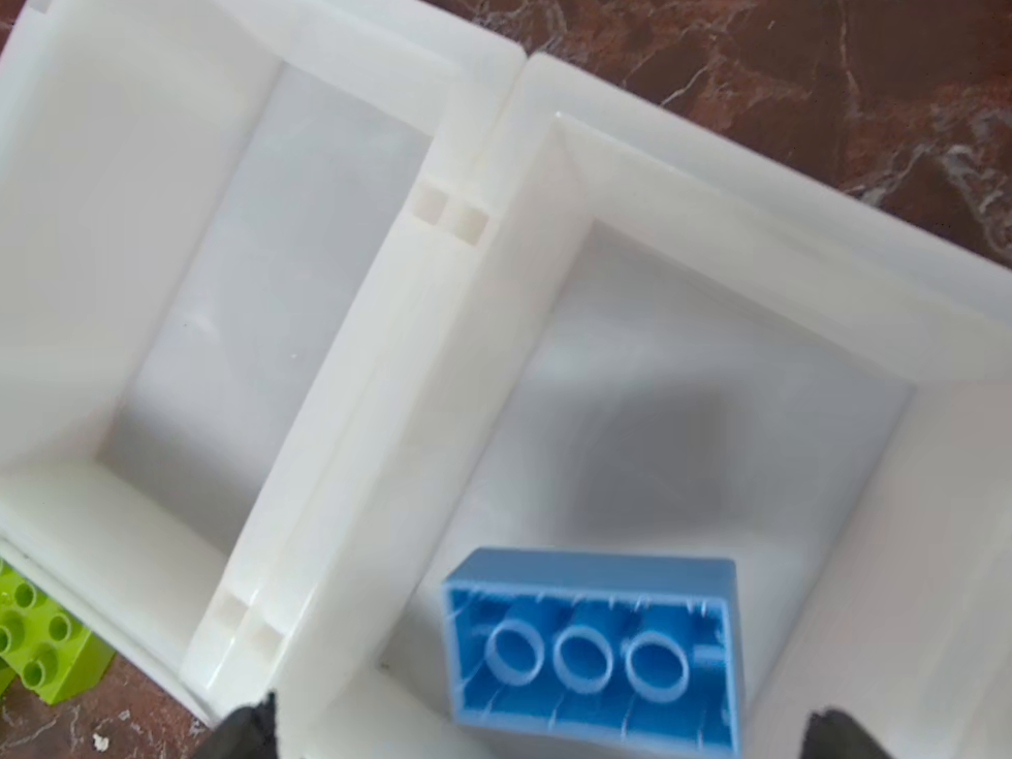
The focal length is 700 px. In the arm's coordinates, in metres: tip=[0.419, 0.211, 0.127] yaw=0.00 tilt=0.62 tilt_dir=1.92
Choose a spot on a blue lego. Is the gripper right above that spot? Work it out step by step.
Blue lego: at (592, 644)
Where the gripper would land: (572, 645)
Offset right in the image: about 0.003 m
Offset up in the image: about -0.001 m
Image right, in the arm's axes = (cos(yaw), sin(yaw)) = (cos(0.00), sin(0.00)) = (1.000, 0.000)
Image up, in the arm's axes = (-sin(yaw), cos(yaw)) = (0.000, 1.000)
Move = offset right * image right + offset up * image up = 0.003 * (1.000, 0.000) + (-0.001) * (0.000, 1.000) = (0.003, -0.001) m
New position = tip + move = (0.419, 0.211) + (0.003, -0.001) = (0.422, 0.210) m
Length of the move = sqrt(0.003^2 + (-0.001)^2) = 0.003 m
Lined up (within 0.02 m)? 0.003 < 0.02, so yes
